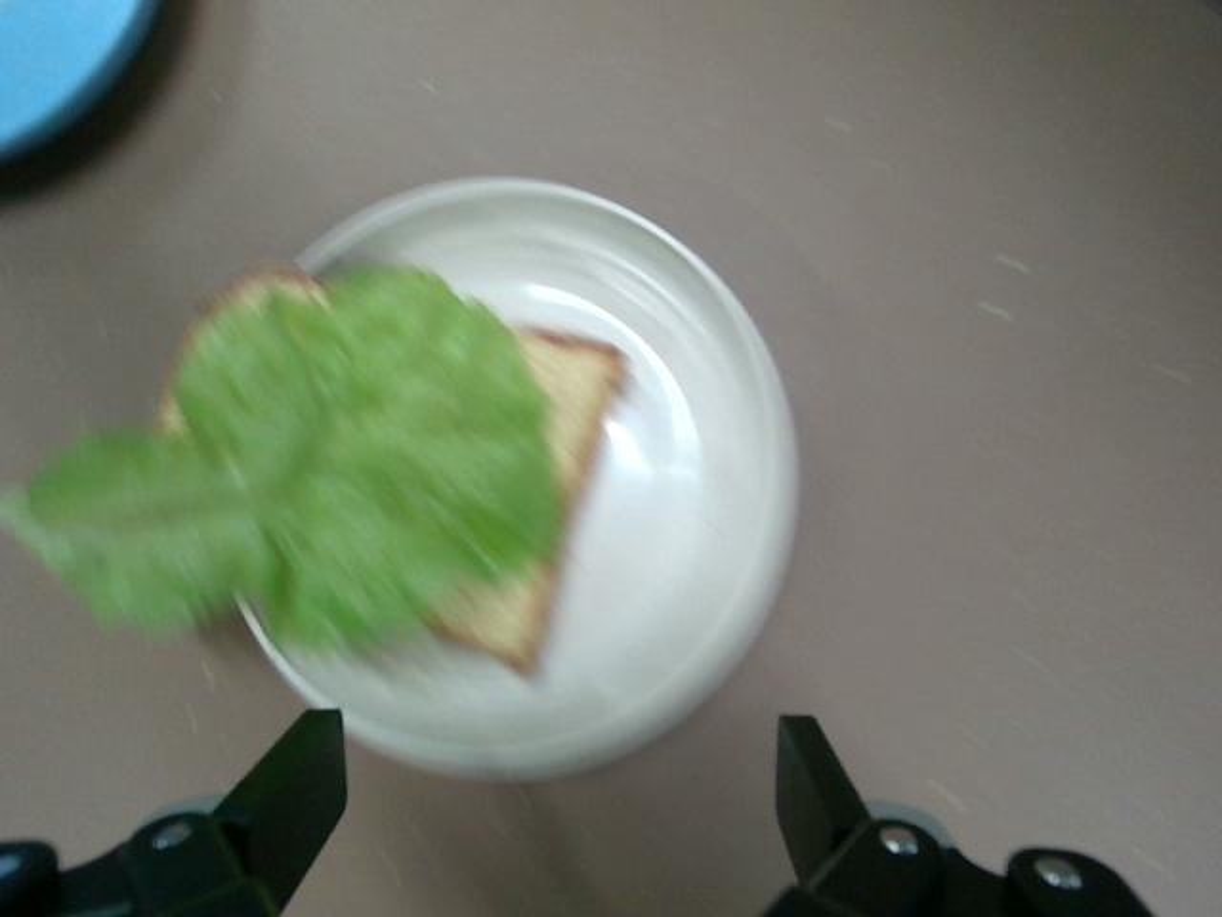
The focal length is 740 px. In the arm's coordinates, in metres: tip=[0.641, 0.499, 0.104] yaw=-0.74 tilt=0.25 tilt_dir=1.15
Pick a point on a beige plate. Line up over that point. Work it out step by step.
Beige plate: at (707, 497)
Going straight down, the gripper lands at: (602, 667)
Offset right in the image ≈ 0.037 m
Offset up in the image ≈ 0.057 m
Image right, in the arm's axes = (cos(yaw), sin(yaw)) = (cos(-0.74), sin(-0.74)) = (0.738, -0.674)
Image up, in the arm's axes = (-sin(yaw), cos(yaw)) = (0.674, 0.738)
Move = offset right * image right + offset up * image up = 0.037 * (0.738, -0.674) + 0.057 * (0.674, 0.738) = (0.066, 0.017) m
Goal = tip + move = (0.641, 0.499) + (0.066, 0.017) = (0.707, 0.516) m
Length of the move = sqrt(0.066^2 + 0.017^2) = 0.068 m
Lined up already (within 0.02 m)? 0.068 >= 0.02, so no
